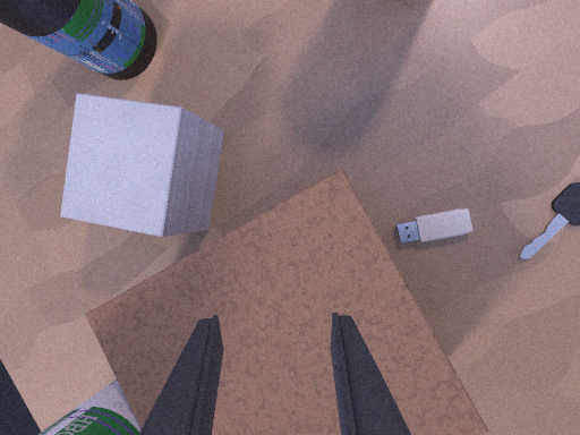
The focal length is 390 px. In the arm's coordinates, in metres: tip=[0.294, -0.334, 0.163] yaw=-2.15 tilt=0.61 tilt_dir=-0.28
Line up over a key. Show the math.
Key: pixel (562, 216)
Where the gripper would land if it went straight down: (312, 278)
Error right in the picture ~ 0.137 m
Error up in the picture ~ 0.024 m
Picture right, in the arm's axes = (cos(yaw), sin(yaw)) = (cos(-2.15), sin(-2.15)) = (-0.547, -0.837)
Picture up, in the arm's axes = (-sin(yaw), cos(yaw)) = (0.837, -0.547)
Move = error right * picture right + error up * picture up = 0.137 * (-0.547, -0.837) + 0.024 * (0.837, -0.547) = (-0.055, -0.128) m
Goal = tip + move = (0.294, -0.334) + (-0.055, -0.128) = (0.239, -0.462) m
Distance to move = sqrt((-0.055)**2 + (-0.128)**2) = 0.139 m
Lined up to begin with (within 0.02 m)? 0.139 >= 0.02, so no
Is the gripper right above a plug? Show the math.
Plug: pixel (436, 225)
Where the gripper would land if it went straight down: (312, 278)
Error right in the picture ~ 0.067 m
Error up in the picture ~ 0.020 m
Picture right, in the arm's axes = (cos(yaw), sin(yaw)) = (cos(-2.15), sin(-2.15)) = (-0.547, -0.837)
Picture up, in the arm's axes = (-sin(yaw), cos(yaw)) = (0.837, -0.547)
Move = error right * picture right + error up * picture up = 0.067 * (-0.547, -0.837) + 0.020 * (0.837, -0.547) = (-0.020, -0.067) m
Goal = tip + move = (0.294, -0.334) + (-0.020, -0.067) = (0.274, -0.401) m
Distance to move = sqrt((-0.020)**2 + (-0.067)**2) = 0.070 m
Lined up (within 0.02 m)? 0.070 >= 0.02, so no
